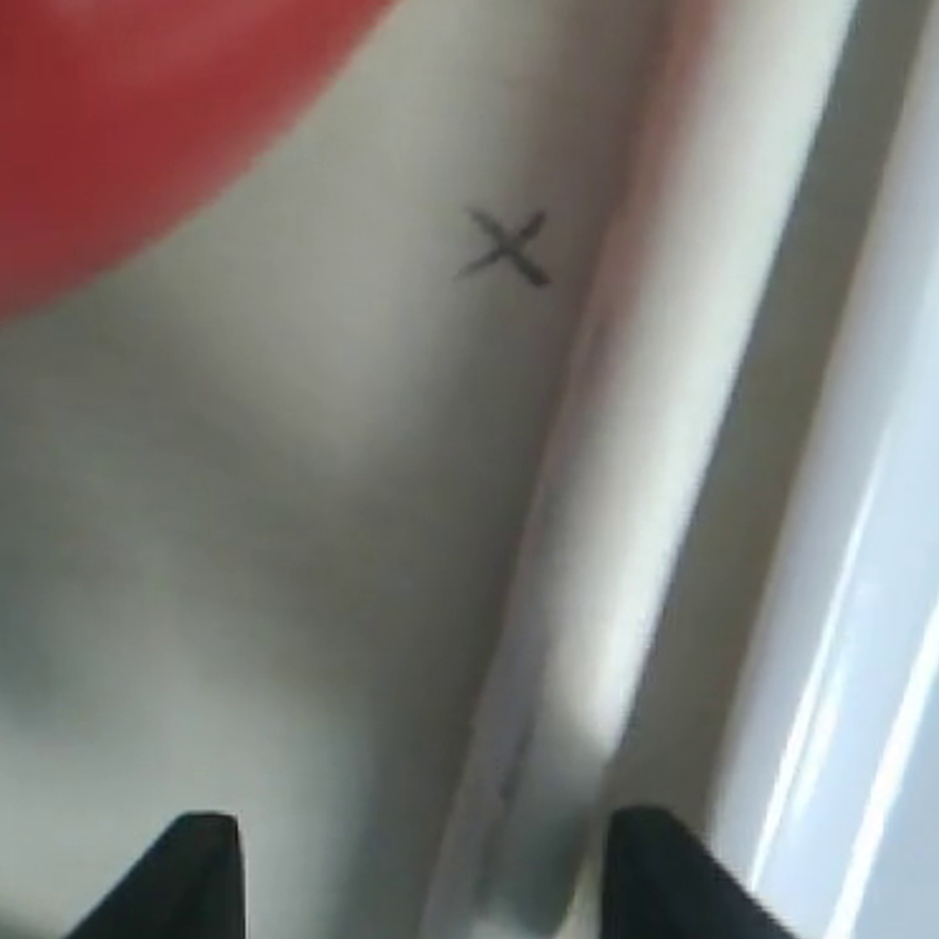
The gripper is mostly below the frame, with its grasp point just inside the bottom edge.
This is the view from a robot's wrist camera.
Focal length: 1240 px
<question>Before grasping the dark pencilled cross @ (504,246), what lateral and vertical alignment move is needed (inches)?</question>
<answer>right: 0.3 / up: 2.3</answer>
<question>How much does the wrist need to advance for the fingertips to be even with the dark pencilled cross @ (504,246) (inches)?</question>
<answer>0.9</answer>
